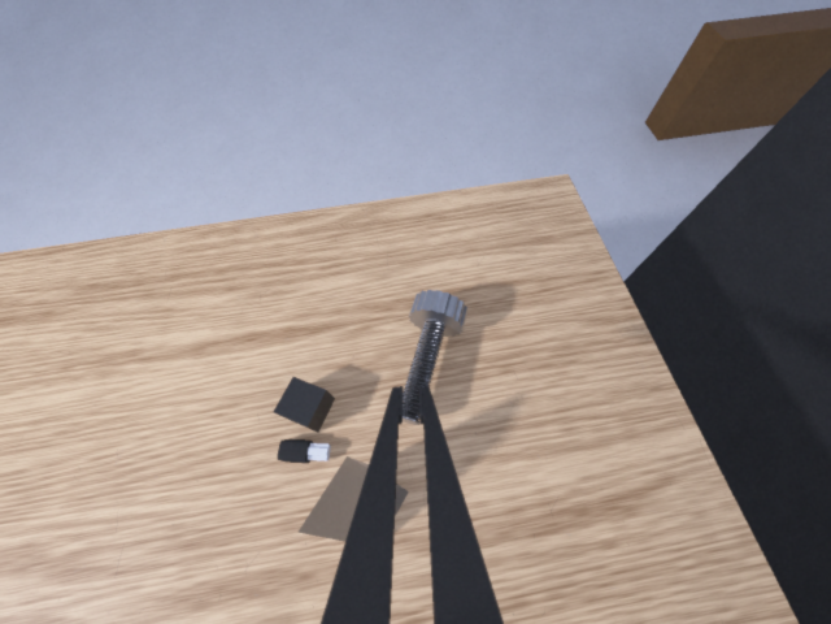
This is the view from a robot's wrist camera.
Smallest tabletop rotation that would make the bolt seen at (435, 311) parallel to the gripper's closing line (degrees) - 73°
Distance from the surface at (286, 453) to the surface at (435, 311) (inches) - 6.2 inches
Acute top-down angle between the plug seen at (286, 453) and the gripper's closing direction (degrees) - 4°
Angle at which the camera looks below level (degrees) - 63°
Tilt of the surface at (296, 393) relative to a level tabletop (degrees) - 0°
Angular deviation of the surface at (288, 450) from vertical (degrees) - 88°
